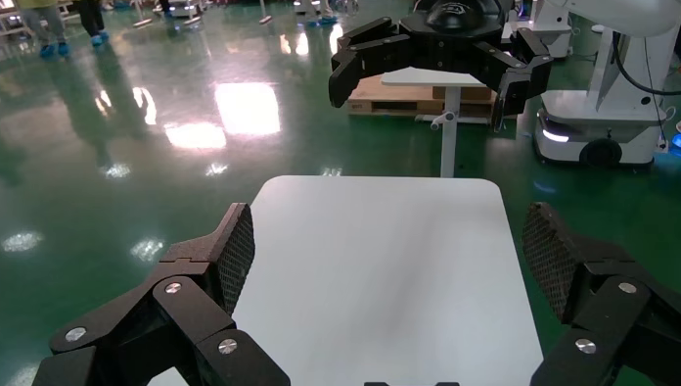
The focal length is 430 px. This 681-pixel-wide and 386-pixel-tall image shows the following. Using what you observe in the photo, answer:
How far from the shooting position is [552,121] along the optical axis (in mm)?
2108

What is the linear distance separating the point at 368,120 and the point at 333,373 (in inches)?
97.40

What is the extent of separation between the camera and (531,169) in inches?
82.78

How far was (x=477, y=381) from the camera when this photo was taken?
1.852 feet

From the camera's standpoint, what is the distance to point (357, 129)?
2.810 m

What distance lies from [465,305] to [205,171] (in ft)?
6.683

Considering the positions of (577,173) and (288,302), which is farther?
(577,173)

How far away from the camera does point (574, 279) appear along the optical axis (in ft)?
0.387

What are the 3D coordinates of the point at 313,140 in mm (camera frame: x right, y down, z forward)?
(-168, -331, 2706)

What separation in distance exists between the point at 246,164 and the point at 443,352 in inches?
80.64

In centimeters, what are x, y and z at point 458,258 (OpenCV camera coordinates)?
(21.7, 12.0, 77.7)

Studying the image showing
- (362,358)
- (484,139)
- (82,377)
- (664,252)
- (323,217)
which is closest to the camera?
(82,377)

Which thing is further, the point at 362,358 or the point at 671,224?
the point at 671,224

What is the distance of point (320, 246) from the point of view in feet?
2.684

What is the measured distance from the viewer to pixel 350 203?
93.0 centimetres

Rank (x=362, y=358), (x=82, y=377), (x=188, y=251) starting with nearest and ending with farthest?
(x=82, y=377) → (x=188, y=251) → (x=362, y=358)

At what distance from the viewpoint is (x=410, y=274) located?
74.7 centimetres

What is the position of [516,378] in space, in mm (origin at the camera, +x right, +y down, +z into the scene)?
(239, 252, 569)

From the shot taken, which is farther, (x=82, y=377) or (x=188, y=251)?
(x=188, y=251)

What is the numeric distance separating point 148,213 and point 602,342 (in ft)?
7.615

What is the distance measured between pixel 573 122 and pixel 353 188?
1.553 m

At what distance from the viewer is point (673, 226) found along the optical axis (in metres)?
1.692

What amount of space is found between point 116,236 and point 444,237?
68.69 inches
